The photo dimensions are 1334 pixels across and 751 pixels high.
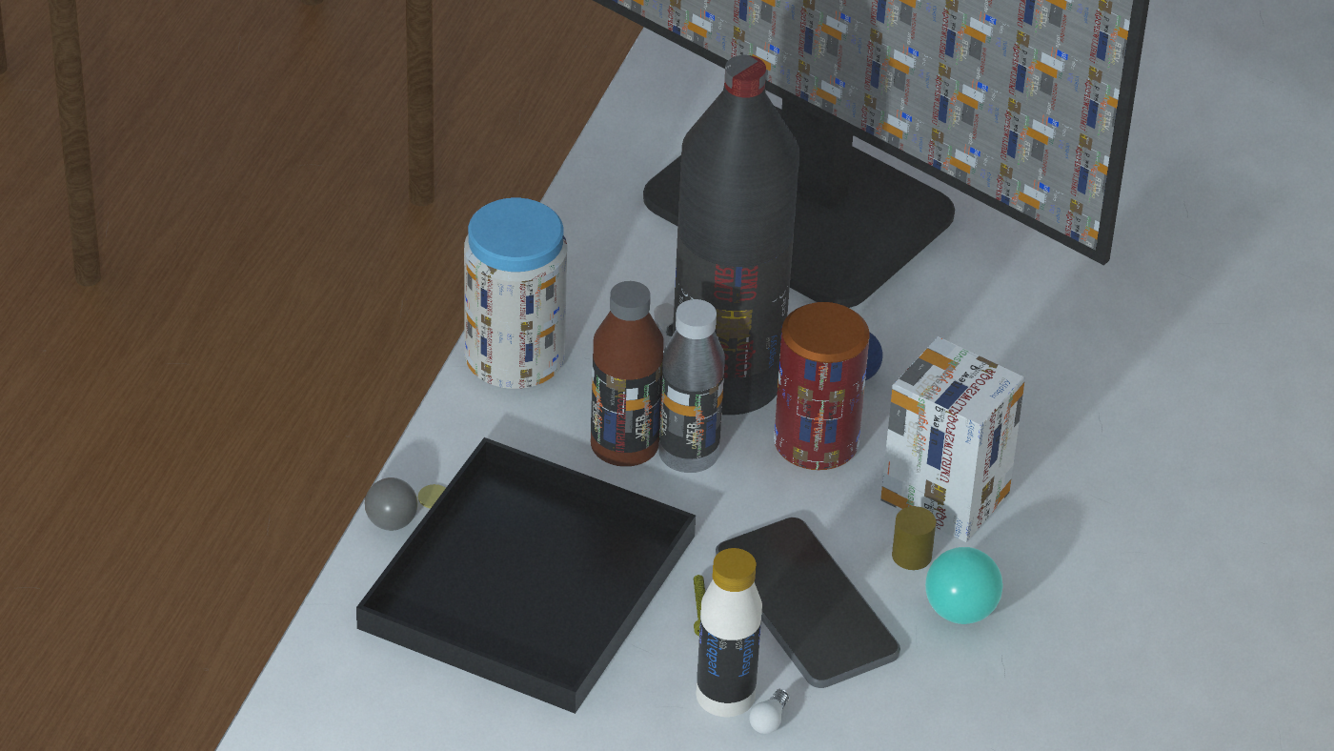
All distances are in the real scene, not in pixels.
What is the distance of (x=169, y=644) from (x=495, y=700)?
1033mm

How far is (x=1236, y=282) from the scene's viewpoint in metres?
3.089

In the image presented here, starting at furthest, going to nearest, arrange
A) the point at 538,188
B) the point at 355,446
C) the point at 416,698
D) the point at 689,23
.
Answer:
the point at 538,188 → the point at 355,446 → the point at 689,23 → the point at 416,698

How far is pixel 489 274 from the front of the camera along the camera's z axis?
2887mm

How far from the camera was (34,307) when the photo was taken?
4.044m

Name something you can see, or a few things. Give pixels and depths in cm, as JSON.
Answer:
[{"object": "bottle", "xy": [627, 379], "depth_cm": 284.8}, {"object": "can", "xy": [820, 385], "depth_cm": 284.8}]

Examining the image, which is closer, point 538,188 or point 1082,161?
point 1082,161

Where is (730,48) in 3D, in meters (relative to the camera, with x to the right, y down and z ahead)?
(0.051, -0.265, 3.077)

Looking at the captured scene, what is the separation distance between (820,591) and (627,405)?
0.676 feet

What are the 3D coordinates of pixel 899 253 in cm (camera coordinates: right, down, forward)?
(18.9, -9.9, 308.5)

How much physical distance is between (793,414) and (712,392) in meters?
0.068

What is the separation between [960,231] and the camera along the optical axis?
10.248ft

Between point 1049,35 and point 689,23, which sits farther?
point 689,23

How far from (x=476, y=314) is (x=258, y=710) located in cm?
38.2

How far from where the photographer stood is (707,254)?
284.9 cm

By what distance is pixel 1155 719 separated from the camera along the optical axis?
2743 millimetres

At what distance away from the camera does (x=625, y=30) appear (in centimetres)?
442.1

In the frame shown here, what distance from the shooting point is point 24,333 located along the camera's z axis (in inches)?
158.05
